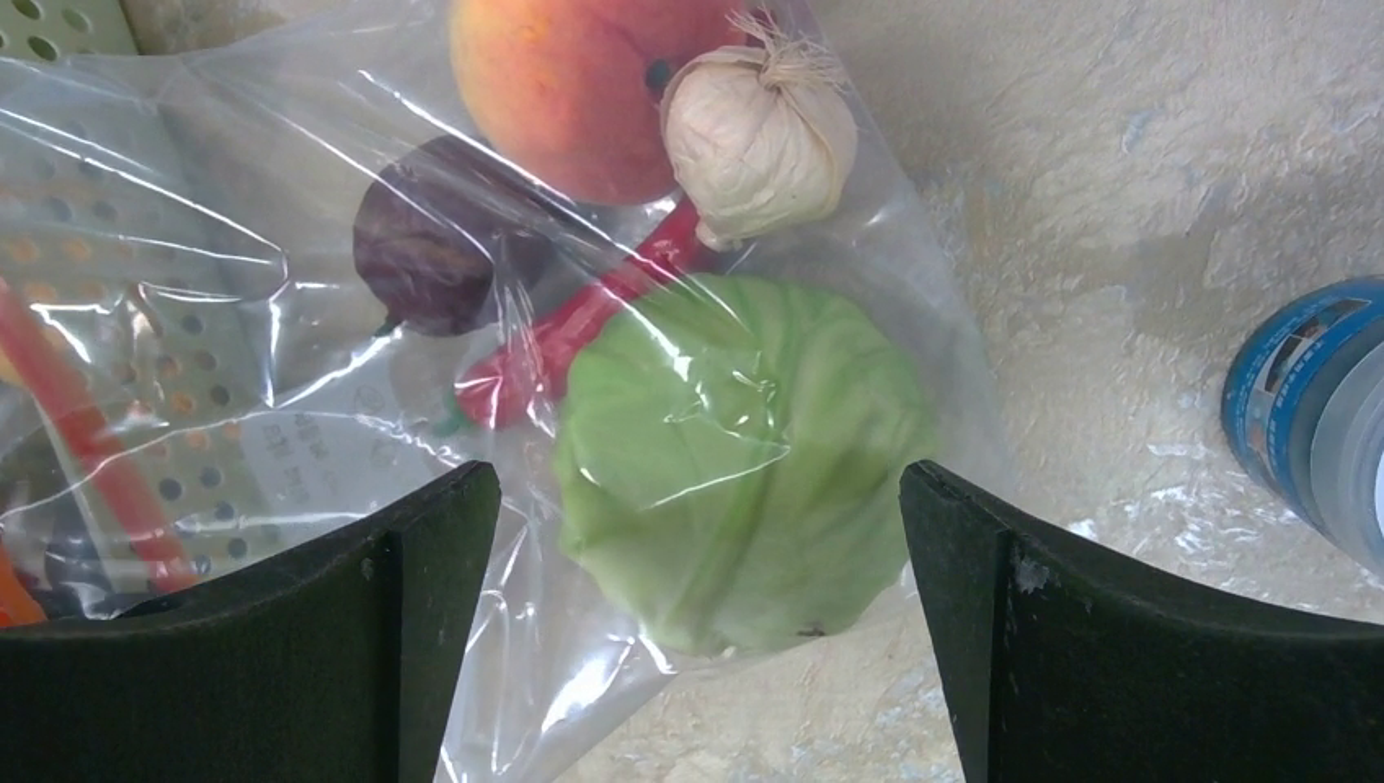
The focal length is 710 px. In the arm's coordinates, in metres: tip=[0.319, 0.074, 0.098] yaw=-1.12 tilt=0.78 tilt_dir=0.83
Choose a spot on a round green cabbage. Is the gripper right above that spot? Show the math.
Round green cabbage: at (746, 428)
Going straight down, the gripper lands at: (715, 463)
Offset right in the picture ≈ 0.006 m
Offset up in the picture ≈ 0.008 m
Picture right, in the arm's axes = (cos(yaw), sin(yaw)) = (cos(-1.12), sin(-1.12)) = (0.436, -0.900)
Picture up, in the arm's axes = (-sin(yaw), cos(yaw)) = (0.900, 0.436)
Move = offset right × picture right + offset up × picture up = 0.006 × (0.436, -0.900) + 0.008 × (0.900, 0.436) = (0.010, -0.002) m
New position = tip + move = (0.319, 0.074) + (0.010, -0.002) = (0.329, 0.072) m
Distance to move = √(0.010² + (-0.002)²) = 0.010 m
Lined up (within 0.02 m)? 0.010 < 0.02, so yes
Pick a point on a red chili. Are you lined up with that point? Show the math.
Red chili: at (496, 398)
Going straight down, the gripper lands at: (715, 463)
Offset right in the picture ≈ -0.095 m
Offset up in the picture ≈ 0.001 m
Picture right, in the arm's axes = (cos(yaw), sin(yaw)) = (cos(-1.12), sin(-1.12)) = (0.436, -0.900)
Picture up, in the arm's axes = (-sin(yaw), cos(yaw)) = (0.900, 0.436)
Move = offset right × picture right + offset up × picture up = -0.095 × (0.436, -0.900) + 0.001 × (0.900, 0.436) = (-0.041, 0.086) m
New position = tip + move = (0.319, 0.074) + (-0.041, 0.086) = (0.278, 0.160) m
Distance to move = √((-0.041)² + 0.086²) = 0.095 m
Lined up (within 0.02 m)? 0.095 ≥ 0.02, so no
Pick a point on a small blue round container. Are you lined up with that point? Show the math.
Small blue round container: at (1304, 384)
Going straight down, the gripper lands at: (715, 463)
Offset right in the picture ≈ 0.123 m
Offset up in the picture ≈ 0.019 m
Picture right, in the arm's axes = (cos(yaw), sin(yaw)) = (cos(-1.12), sin(-1.12)) = (0.436, -0.900)
Picture up, in the arm's axes = (-sin(yaw), cos(yaw)) = (0.900, 0.436)
Move = offset right × picture right + offset up × picture up = 0.123 × (0.436, -0.900) + 0.019 × (0.900, 0.436) = (0.071, -0.102) m
New position = tip + move = (0.319, 0.074) + (0.071, -0.102) = (0.390, -0.028) m
Distance to move = √(0.071² + (-0.102)²) = 0.124 m
Lined up (within 0.02 m)? 0.124 ≥ 0.02, so no
